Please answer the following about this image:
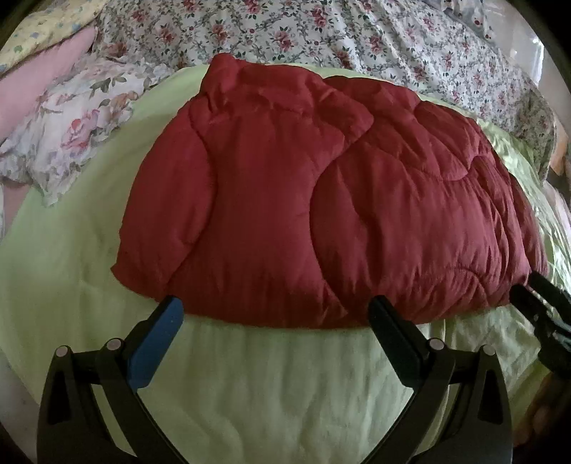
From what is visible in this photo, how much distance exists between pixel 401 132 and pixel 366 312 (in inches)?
6.17

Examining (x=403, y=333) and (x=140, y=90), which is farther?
(x=140, y=90)

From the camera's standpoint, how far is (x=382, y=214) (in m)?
0.123

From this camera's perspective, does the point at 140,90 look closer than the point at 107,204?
No

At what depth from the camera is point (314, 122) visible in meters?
0.166

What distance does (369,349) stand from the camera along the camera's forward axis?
160 mm

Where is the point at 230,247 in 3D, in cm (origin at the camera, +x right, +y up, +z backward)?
(-2.5, -0.8, -12.3)

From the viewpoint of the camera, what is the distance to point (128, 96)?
1.101 ft

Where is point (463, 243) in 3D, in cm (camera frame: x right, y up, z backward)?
(13.5, -0.7, -11.4)

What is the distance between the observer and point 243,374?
0.150 m

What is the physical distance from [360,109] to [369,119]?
0.020 meters

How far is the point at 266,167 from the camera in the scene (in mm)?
139

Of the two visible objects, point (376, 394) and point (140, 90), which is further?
point (140, 90)

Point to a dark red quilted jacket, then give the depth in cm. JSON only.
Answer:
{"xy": [321, 200], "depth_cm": 13.1}

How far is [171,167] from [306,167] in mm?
99

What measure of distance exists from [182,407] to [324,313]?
14.5 cm

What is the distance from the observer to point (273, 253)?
121 mm

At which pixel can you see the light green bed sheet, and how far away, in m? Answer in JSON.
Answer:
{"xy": [278, 386], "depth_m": 0.146}

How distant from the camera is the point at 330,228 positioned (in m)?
0.123
